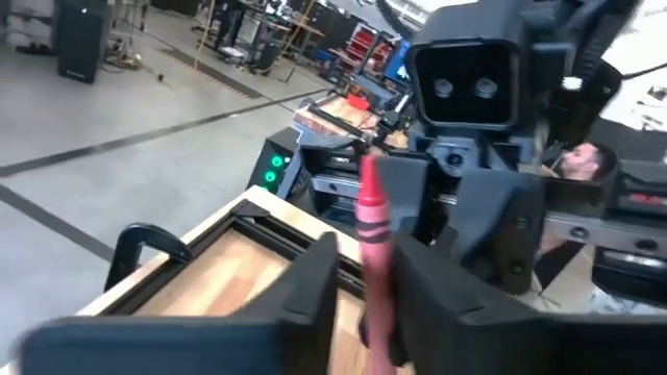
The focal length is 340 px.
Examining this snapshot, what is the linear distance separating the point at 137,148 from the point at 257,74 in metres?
3.763

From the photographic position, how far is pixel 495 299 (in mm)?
64

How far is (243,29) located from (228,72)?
0.835 metres

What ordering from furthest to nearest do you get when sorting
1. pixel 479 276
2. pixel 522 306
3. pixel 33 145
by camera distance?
pixel 33 145
pixel 479 276
pixel 522 306

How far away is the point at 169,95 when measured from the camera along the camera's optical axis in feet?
11.217

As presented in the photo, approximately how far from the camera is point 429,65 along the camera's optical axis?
149mm

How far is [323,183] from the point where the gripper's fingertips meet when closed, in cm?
10.2

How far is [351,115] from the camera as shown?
79.70 inches

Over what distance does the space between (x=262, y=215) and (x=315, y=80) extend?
5753mm

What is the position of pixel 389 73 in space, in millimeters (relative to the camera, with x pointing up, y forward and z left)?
(989, 2853, -453)

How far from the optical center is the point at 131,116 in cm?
271.9

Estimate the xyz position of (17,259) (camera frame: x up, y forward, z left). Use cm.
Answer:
(-27.0, 129.3, 123.2)

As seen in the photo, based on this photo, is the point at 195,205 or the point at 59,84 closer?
the point at 195,205

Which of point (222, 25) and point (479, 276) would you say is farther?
point (222, 25)

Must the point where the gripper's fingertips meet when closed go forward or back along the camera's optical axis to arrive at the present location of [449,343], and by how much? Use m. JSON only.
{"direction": "back", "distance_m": 0.044}

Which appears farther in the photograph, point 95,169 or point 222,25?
point 222,25

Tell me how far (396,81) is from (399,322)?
2.973 m

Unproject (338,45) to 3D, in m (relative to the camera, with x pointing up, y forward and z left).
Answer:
(2.448, 5.685, -0.042)

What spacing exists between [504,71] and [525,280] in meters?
0.088

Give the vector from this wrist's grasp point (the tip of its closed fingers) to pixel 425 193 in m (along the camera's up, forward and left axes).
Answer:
(0.018, 0.041, -0.030)

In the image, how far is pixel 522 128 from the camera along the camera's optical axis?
0.156 metres

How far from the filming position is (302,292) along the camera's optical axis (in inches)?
2.61

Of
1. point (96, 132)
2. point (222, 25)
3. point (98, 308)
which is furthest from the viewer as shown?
point (222, 25)

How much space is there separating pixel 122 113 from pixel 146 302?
111.41 inches

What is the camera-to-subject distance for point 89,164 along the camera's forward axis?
197.6 cm

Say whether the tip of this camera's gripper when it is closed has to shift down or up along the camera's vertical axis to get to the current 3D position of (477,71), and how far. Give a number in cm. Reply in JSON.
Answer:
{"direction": "up", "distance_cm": 7.0}

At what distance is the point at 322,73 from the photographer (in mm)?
5895
